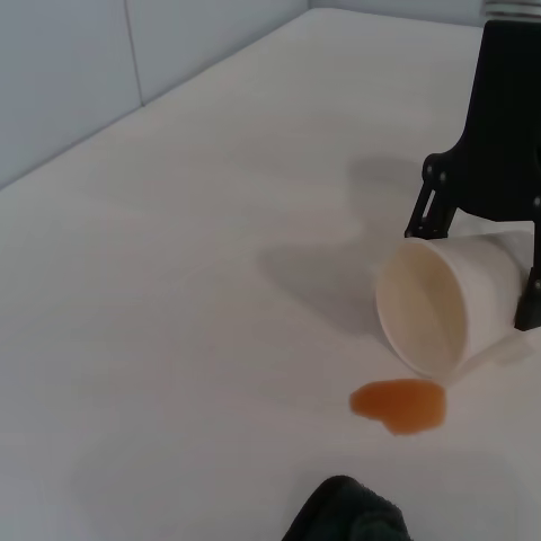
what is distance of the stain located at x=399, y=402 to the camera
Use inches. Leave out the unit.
13.7
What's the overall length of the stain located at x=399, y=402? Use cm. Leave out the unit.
4.8
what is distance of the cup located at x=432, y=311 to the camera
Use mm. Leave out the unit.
359
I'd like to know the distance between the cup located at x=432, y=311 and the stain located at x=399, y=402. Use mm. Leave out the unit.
50
